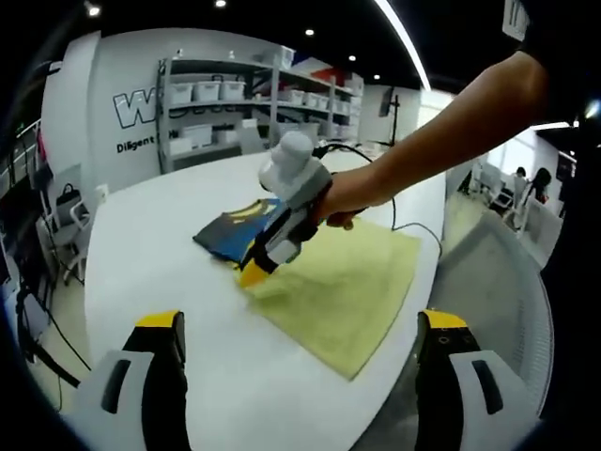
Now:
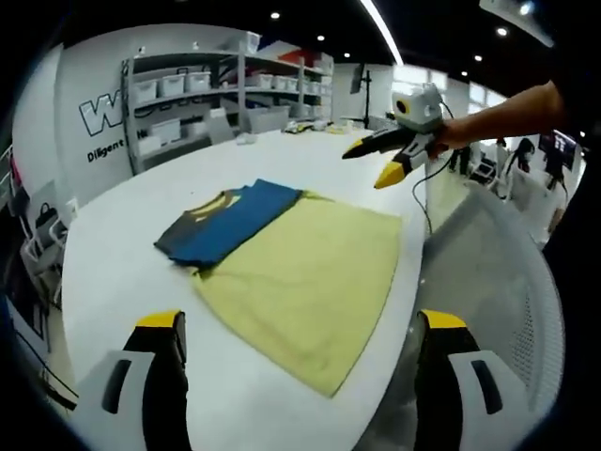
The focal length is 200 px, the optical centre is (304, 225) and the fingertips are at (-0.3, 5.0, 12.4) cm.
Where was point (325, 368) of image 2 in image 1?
[344, 355]
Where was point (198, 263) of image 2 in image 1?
[237, 259]
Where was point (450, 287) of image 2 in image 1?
[457, 305]
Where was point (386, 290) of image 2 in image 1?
[400, 302]
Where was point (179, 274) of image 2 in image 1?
[220, 268]
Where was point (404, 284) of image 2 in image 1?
[416, 298]
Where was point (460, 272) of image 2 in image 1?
[466, 289]
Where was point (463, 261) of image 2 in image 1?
[469, 280]
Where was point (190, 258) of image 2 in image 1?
[229, 254]
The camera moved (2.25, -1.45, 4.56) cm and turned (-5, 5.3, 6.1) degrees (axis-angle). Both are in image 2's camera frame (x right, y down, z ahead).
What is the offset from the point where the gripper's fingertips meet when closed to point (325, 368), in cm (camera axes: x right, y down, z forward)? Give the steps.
Same point in image 1: (344, 355)
Lens distortion: too large to triangulate
Depth by eye ≈ 16.9 cm
Right of the camera ≈ 2.2 cm
Down from the camera ≈ 14.9 cm
From the fingertips = (right, down, depth) − fingertips = (2.2, 14.9, 16.9) − (-0.3, 5.0, 12.4) = (2.5, 9.9, 4.5) cm
Is that point where the fingertips would close? no
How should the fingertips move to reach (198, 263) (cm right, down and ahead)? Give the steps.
Same point in image 1: (237, 259)
Lens distortion: too large to triangulate
Depth by eye ≈ 27.1 cm
Right of the camera ≈ -16.1 cm
Down from the camera ≈ 5.9 cm
From the fingertips = (right, down, depth) − fingertips = (-16.1, 5.9, 27.1) − (-0.3, 5.0, 12.4) = (-15.8, 0.9, 14.7) cm
Is that point where the fingertips would close? no
